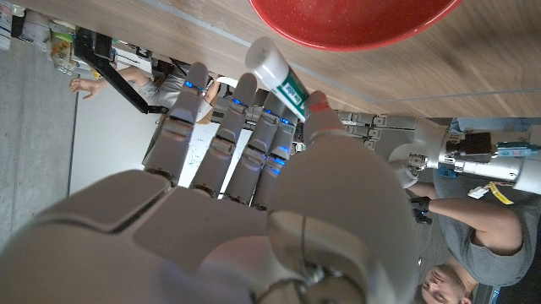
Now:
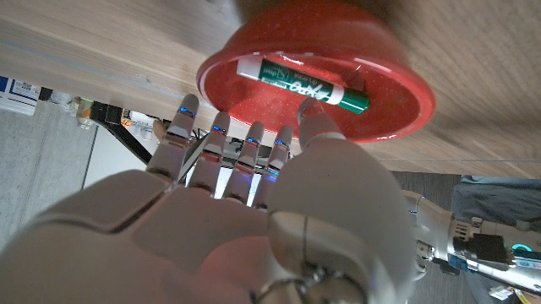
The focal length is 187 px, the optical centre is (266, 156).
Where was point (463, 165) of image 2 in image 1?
[454, 102]
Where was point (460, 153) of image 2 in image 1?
[455, 85]
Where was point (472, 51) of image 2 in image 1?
out of view
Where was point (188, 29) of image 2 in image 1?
out of view
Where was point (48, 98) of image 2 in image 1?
[20, 34]
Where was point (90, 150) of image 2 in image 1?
[75, 102]
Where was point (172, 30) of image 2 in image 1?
out of view
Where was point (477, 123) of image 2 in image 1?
[479, 37]
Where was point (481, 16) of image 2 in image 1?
out of view
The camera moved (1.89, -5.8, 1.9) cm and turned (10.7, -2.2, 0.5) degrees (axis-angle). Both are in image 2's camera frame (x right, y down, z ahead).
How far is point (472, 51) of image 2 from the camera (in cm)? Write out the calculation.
Match in image 1: out of view, so can't triangulate
Depth by eye ≈ 12.8 cm
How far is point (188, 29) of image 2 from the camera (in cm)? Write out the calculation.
Match in image 1: out of view, so can't triangulate
Depth by eye ≈ 16.0 cm
